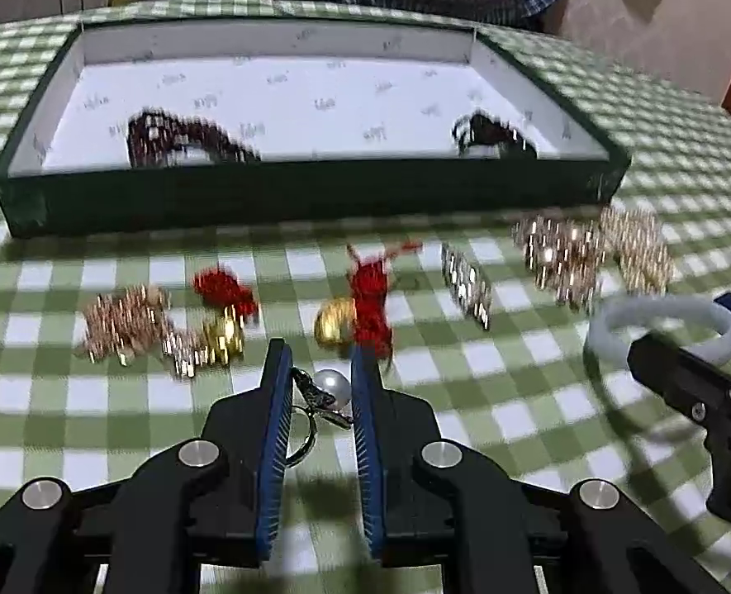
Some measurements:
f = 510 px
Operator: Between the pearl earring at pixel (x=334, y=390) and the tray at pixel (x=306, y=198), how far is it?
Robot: In the real scene, the tray at pixel (x=306, y=198) and the pearl earring at pixel (x=334, y=390) are separated by 10.5 centimetres, point to point.
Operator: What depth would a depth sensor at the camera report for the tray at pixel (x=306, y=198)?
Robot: The tray at pixel (x=306, y=198) is at a depth of 21.7 centimetres.
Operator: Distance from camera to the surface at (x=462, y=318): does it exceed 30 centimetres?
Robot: No
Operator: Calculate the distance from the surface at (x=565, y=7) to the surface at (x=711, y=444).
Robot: Taking depth into account, the surface at (x=565, y=7) and the surface at (x=711, y=444) are 183.0 centimetres apart.
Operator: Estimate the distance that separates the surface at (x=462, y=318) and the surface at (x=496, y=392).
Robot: The distance from the surface at (x=462, y=318) to the surface at (x=496, y=392) is 3.6 centimetres.
